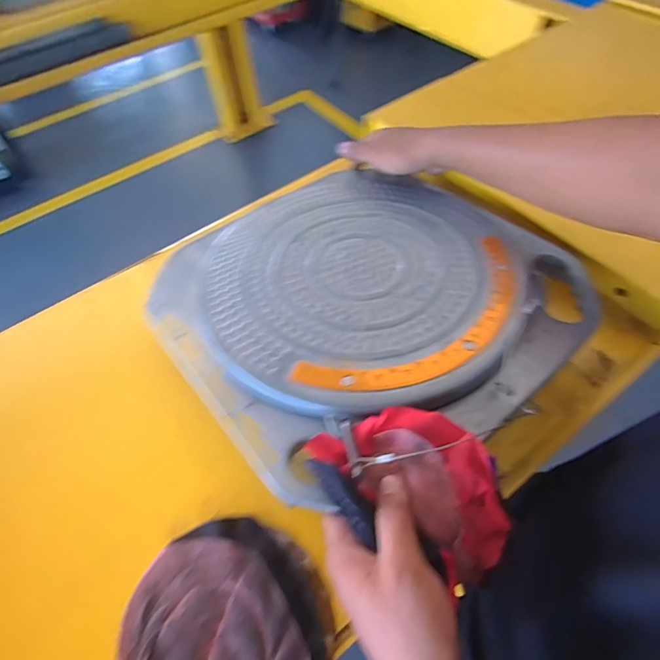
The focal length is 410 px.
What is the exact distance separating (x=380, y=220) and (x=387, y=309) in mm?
135

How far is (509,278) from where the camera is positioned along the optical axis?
0.410 m

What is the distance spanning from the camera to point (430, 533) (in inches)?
11.00

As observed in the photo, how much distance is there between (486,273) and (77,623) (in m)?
0.652

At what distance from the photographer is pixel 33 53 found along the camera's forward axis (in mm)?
1069

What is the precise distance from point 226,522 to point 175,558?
0.159ft

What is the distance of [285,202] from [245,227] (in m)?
0.061

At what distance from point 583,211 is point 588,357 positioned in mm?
153

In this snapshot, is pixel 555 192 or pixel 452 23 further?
pixel 452 23

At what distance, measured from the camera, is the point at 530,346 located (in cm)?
37.9

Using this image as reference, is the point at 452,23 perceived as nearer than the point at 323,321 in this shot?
No

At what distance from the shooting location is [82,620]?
0.531 m

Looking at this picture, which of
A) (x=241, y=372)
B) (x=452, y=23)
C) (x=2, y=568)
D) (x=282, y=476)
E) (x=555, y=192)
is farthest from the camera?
(x=452, y=23)

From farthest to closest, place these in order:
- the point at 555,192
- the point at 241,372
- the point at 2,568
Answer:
the point at 2,568 > the point at 555,192 > the point at 241,372

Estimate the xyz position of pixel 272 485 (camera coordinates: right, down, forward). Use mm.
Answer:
(-44, 119, 318)

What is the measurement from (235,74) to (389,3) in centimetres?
144.1

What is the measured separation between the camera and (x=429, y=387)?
0.339m

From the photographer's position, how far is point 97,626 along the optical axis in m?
0.537

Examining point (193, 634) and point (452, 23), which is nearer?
point (193, 634)

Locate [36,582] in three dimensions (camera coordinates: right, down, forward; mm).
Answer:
(-369, 318, 522)

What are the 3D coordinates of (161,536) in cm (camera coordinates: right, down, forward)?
(-25.5, 31.3, 62.7)

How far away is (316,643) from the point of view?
0.318 m

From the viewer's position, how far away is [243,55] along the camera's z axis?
7.749 feet
